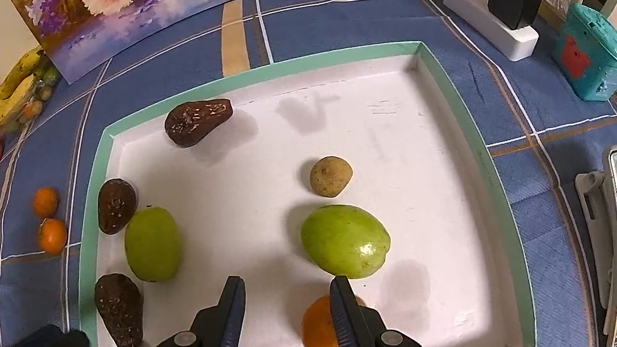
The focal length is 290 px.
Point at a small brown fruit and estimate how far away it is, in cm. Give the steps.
Position in the image: (332, 172)
Edge pixels: (316, 193), (343, 159)
Span in pixels = √((343 − 316)² + (193 − 159)²) = 43 px
True span ≈ 2.6 cm
Depth = focal length × true span / span in pixels = 290 × 2.6 / 43 = 17.5 cm
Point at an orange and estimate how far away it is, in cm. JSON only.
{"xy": [53, 234], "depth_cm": 21.9}
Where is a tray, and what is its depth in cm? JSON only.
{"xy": [384, 108], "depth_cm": 20.3}
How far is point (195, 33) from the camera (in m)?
0.298
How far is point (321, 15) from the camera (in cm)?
25.8
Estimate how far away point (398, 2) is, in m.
0.249
